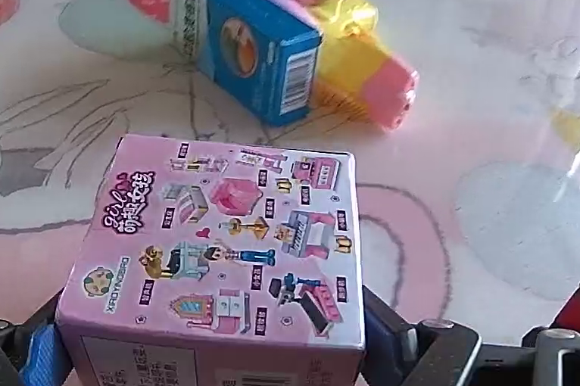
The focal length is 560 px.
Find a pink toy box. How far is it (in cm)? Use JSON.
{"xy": [212, 294], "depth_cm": 11.2}
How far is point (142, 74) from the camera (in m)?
0.300
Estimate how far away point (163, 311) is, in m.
0.109
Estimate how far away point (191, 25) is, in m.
0.296
